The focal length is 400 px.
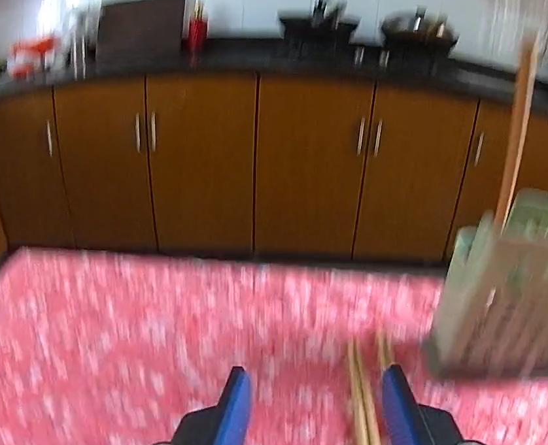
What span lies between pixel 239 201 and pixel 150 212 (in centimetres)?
34.8

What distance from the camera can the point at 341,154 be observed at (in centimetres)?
136.5

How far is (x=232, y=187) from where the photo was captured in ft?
4.71

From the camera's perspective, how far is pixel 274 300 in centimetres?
37.3

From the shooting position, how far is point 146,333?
1.066 feet

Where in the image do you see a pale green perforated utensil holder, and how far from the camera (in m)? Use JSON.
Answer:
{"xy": [524, 285], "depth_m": 0.233}

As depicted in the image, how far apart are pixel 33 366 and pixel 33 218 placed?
4.893 ft

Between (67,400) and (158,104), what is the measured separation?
3.932 ft

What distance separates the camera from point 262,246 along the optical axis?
1.55 meters

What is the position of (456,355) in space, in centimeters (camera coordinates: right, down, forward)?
(13.9, 10.0, 27.2)

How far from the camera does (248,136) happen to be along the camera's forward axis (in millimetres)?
1346

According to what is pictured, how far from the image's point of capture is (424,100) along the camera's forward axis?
126.3 cm

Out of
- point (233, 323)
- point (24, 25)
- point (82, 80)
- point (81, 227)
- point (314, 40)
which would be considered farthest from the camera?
point (24, 25)

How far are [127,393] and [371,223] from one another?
1315mm

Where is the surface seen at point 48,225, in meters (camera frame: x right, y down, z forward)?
(-0.959, -0.020, 1.522)

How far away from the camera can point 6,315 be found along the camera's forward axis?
0.33 metres

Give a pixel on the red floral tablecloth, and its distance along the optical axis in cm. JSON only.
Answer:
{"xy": [90, 364], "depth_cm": 28.8}

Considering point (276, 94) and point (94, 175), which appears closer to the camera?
point (276, 94)

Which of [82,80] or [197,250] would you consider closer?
[82,80]
